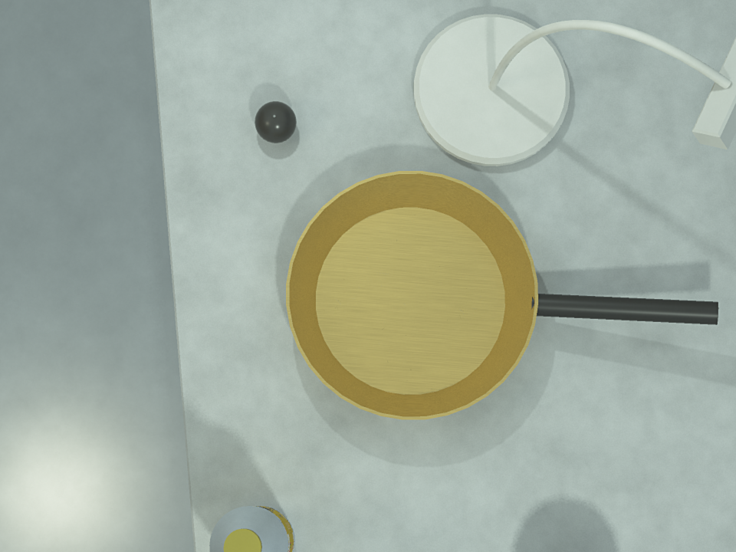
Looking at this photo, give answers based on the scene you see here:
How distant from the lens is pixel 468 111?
1321 millimetres

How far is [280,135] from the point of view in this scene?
130.1 cm

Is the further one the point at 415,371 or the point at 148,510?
the point at 148,510

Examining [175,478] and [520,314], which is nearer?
[520,314]

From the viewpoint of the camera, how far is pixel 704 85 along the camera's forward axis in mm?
1347

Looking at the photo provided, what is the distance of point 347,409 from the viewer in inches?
50.71

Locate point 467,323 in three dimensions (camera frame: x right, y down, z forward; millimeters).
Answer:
(97, 46, 1299)

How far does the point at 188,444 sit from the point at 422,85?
0.421 metres

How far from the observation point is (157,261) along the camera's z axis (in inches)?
86.45

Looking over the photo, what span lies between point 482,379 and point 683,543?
0.813 ft

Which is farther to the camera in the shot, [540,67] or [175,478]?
[175,478]

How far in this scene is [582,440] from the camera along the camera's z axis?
1.285 metres

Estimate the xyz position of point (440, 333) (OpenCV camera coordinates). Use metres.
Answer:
(0.071, 0.056, 1.297)

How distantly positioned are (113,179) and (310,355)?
1.056m

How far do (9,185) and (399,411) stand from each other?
1183 mm

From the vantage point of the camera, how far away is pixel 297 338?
1.254 metres

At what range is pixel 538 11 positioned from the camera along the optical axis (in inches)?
53.50

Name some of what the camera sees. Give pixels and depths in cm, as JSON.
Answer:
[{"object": "pan", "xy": [428, 296], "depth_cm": 130.4}]
